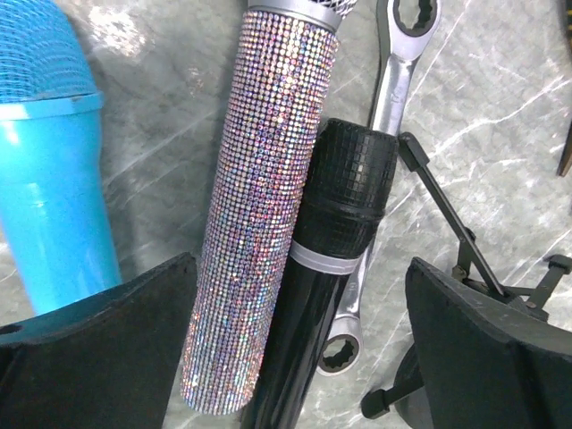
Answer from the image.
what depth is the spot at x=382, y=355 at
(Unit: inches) 10.6 inches.
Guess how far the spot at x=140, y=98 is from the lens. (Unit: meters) 0.173 meters.
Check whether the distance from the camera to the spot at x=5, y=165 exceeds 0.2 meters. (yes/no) No.
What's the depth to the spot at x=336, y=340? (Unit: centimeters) 23.8 centimeters.
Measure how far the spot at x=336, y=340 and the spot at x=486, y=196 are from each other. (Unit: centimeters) 13.9 centimeters.
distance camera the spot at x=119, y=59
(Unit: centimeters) 16.6 centimeters.
